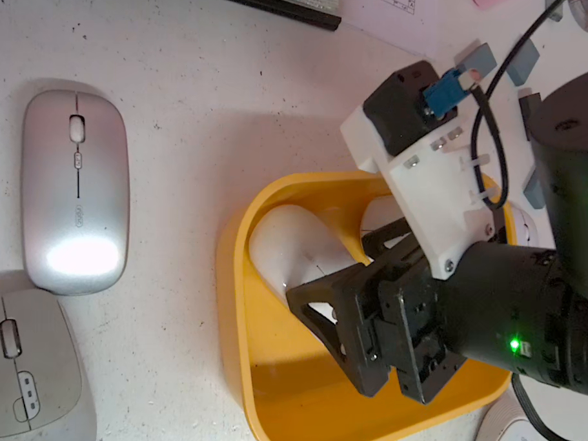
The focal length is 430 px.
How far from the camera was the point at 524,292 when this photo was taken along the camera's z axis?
0.660 feet

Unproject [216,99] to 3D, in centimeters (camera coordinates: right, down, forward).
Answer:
(-5.6, -7.9, 30.6)

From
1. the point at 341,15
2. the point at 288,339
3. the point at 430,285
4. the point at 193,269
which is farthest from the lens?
the point at 341,15

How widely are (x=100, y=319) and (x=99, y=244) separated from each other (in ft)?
0.156

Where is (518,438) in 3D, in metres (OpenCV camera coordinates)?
(0.201, 0.185, 0.400)

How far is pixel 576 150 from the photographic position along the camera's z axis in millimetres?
139

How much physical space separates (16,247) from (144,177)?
3.30 inches

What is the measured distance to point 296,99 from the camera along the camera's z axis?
33.9cm

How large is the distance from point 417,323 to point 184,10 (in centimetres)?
24.1

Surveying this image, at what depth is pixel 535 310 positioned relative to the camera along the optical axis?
0.644ft

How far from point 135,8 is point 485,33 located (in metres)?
0.345

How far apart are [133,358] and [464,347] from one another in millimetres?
193

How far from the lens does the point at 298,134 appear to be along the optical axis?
338 millimetres

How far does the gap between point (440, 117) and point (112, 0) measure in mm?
213

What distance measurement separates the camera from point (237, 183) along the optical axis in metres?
0.309

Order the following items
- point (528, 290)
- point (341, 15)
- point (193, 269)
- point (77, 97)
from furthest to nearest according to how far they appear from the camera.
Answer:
point (341, 15)
point (193, 269)
point (77, 97)
point (528, 290)

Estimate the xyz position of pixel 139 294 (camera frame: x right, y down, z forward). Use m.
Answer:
(-0.099, 0.045, 0.269)

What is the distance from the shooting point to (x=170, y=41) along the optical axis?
291 mm

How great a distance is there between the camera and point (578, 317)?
0.186m

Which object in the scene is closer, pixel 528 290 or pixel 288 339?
pixel 528 290

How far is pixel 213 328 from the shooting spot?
292 mm

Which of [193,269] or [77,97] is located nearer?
[77,97]
